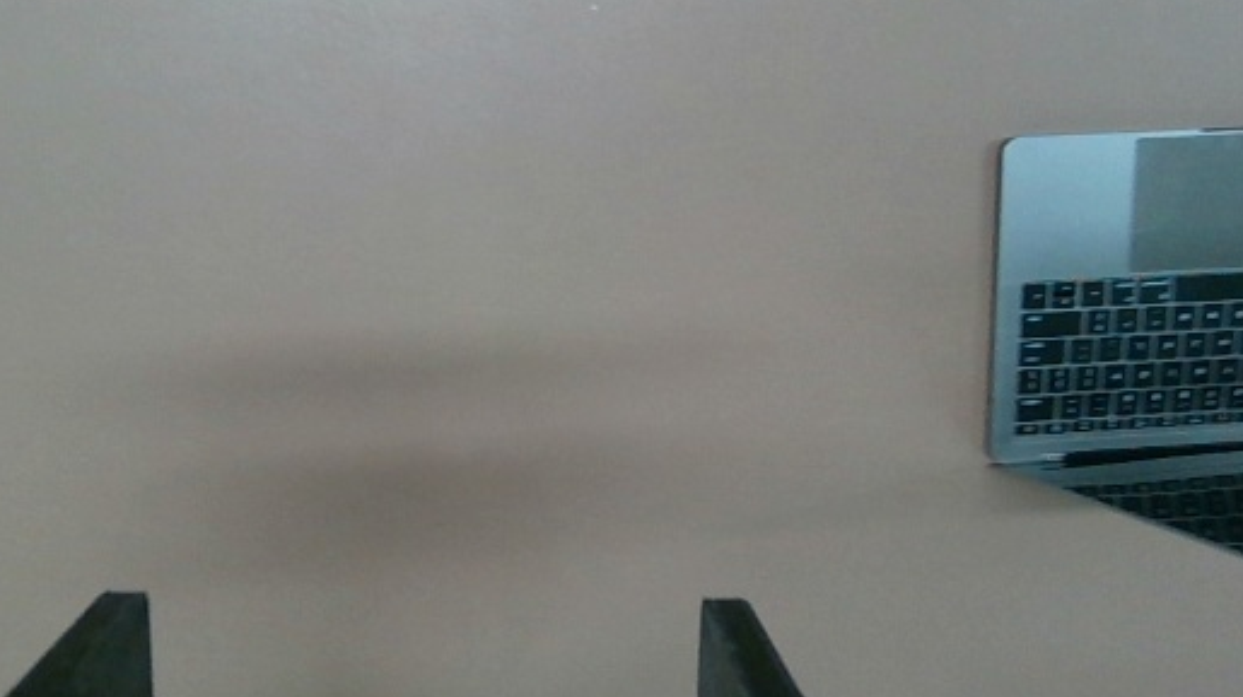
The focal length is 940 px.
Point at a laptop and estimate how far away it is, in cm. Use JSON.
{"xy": [1121, 348], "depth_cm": 59.2}
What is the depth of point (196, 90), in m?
0.54
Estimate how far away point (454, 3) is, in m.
0.54
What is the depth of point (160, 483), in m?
0.57
